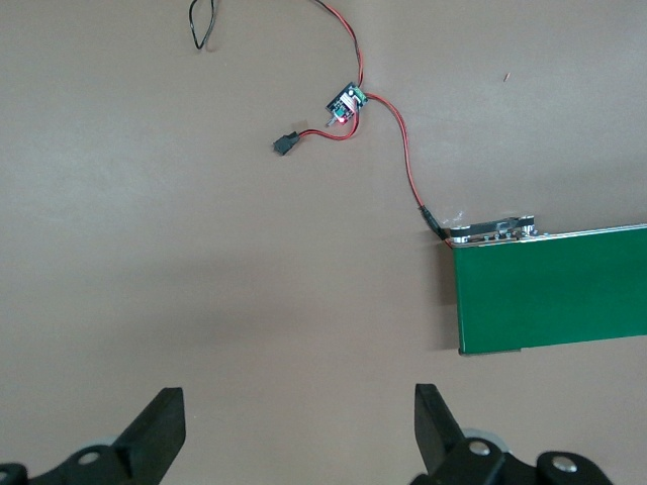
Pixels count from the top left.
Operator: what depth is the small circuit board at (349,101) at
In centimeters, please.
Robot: 54.2
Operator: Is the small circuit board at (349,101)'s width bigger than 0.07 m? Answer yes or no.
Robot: No.
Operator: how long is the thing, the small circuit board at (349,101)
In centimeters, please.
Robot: 6.3
